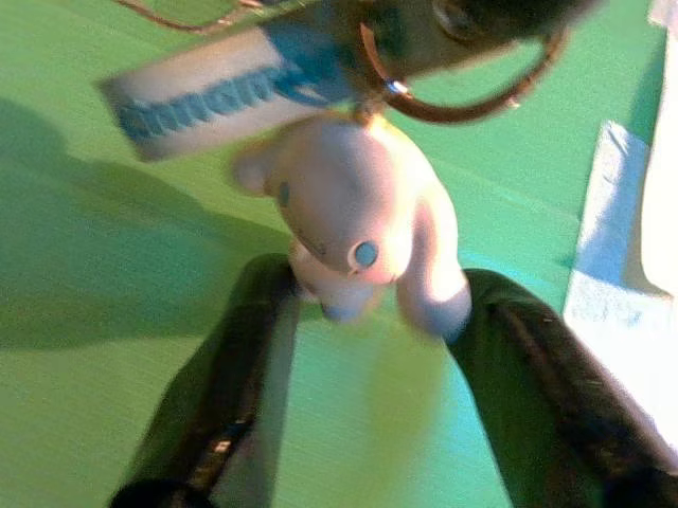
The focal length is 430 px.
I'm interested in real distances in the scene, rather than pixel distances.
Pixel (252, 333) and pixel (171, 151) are 3.2 cm apart.
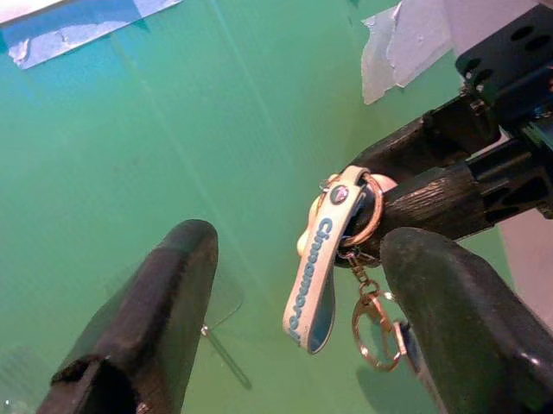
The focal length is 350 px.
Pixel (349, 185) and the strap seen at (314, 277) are 3.5 cm apart.
